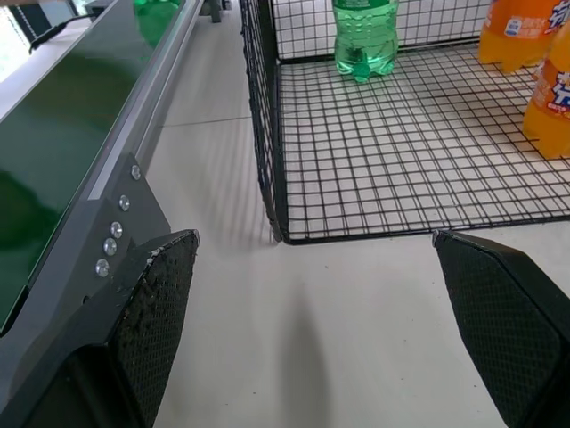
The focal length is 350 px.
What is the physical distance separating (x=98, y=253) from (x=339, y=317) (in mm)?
118

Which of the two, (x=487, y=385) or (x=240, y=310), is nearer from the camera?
(x=487, y=385)

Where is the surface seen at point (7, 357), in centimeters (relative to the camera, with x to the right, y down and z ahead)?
(-8.7, 4.4, 10.9)

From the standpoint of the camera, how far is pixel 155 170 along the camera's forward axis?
0.282 m

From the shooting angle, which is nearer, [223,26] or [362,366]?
[362,366]

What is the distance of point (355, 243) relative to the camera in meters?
0.212

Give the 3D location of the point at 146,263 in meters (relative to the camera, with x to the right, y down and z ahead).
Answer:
(-0.029, 0.010, 0.072)

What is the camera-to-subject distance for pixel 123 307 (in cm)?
6.1

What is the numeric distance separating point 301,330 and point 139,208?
10.8 centimetres

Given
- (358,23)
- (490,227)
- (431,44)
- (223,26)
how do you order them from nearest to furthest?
1. (490,227)
2. (358,23)
3. (431,44)
4. (223,26)

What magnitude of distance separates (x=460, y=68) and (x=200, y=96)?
258 mm

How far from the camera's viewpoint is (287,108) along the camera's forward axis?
32.8cm

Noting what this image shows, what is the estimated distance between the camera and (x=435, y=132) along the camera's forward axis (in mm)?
281

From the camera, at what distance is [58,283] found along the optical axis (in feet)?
0.415

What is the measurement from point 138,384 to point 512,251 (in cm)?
7.9

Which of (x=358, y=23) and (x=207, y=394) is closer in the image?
(x=207, y=394)

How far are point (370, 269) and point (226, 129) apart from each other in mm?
184

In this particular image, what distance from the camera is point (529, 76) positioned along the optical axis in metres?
0.319

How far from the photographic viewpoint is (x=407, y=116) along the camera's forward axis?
0.979 ft

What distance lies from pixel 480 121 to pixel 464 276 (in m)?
0.248

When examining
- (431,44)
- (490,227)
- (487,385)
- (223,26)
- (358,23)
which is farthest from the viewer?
(223,26)

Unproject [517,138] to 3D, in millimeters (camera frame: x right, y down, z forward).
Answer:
(178, -59, 266)

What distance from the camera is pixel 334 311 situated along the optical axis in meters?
0.184
